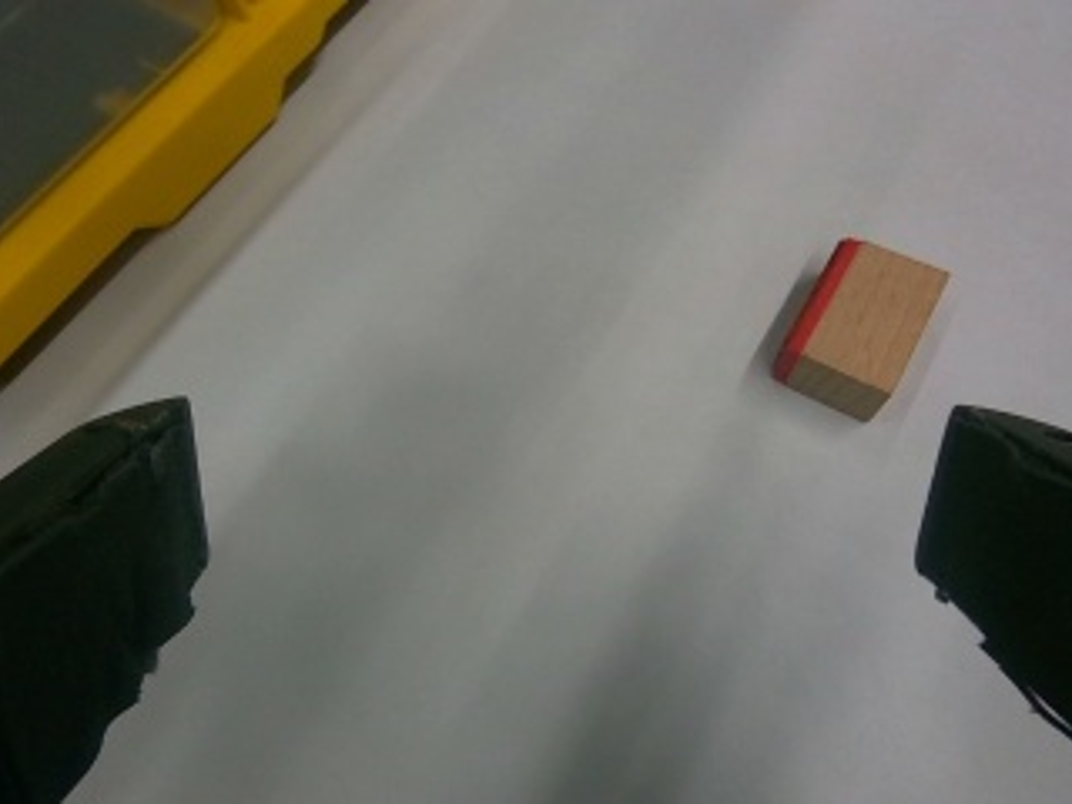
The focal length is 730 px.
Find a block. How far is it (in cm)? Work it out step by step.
Pixel: (859, 329)
Opposite edges: (821, 403), (895, 253)
Size in the image = √((895 − 821)² + (403 − 253)²) = 167 px
Real size ≈ 3.8 cm
Depth = focal length × real size / size in the image = 730 × 3.8 / 167 = 16.6 cm
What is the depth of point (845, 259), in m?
0.165
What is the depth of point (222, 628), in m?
0.160
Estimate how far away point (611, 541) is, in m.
0.159
